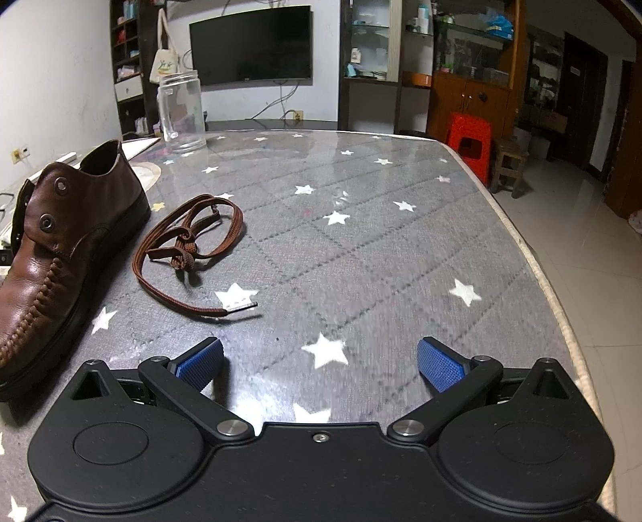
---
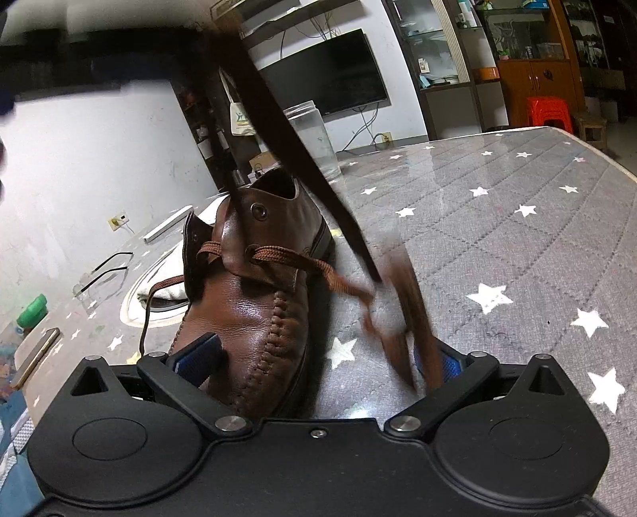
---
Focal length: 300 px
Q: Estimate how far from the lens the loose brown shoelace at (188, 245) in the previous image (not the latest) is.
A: Approx. 20.8 cm.
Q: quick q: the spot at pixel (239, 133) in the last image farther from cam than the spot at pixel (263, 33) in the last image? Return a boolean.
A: True
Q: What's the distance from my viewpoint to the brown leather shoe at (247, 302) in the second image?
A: Approx. 15.7 cm.
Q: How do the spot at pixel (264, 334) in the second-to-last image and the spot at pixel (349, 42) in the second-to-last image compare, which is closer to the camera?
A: The spot at pixel (264, 334) in the second-to-last image.
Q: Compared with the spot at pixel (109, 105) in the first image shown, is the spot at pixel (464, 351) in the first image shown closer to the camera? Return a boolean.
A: True
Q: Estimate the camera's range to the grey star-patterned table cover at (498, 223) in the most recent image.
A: Approx. 22.6 cm.
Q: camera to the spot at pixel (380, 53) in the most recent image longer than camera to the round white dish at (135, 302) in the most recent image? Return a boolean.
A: True
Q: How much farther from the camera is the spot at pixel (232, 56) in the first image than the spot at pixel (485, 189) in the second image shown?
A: 156.5 cm.
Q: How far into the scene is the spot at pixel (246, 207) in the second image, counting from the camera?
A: Approx. 17.4 cm.
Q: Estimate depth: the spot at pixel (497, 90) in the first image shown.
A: Approx. 168.1 cm.
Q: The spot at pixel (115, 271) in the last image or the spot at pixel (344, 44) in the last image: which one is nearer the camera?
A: The spot at pixel (115, 271) in the last image.
